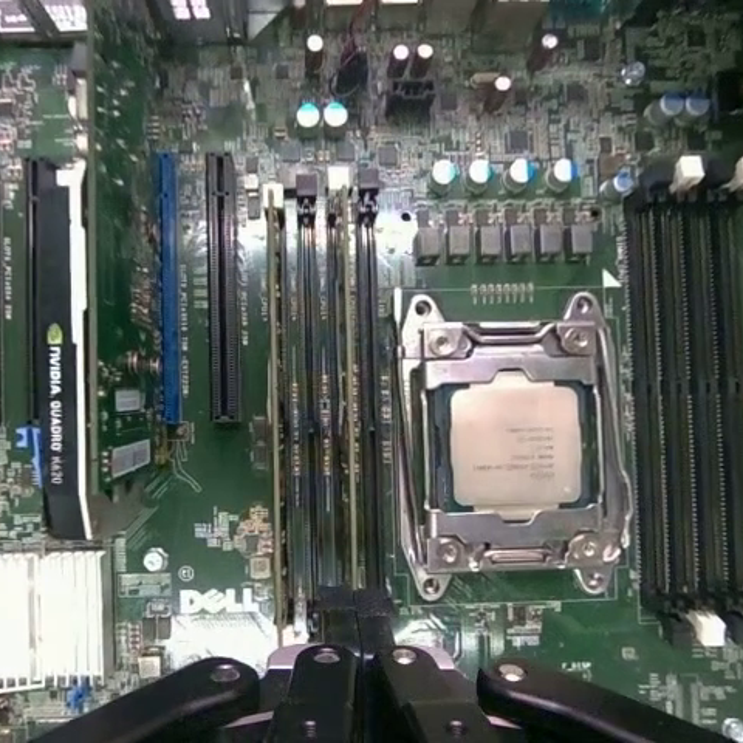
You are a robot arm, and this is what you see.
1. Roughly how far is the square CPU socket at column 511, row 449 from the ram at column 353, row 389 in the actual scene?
Going straight from the square CPU socket to the ram covers 5.6cm.
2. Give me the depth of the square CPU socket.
By my estimate, the square CPU socket is 20.3cm from the camera.
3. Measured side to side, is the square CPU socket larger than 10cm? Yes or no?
no
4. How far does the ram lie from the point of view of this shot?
In this image, the depth of the ram is roughly 20.8cm.
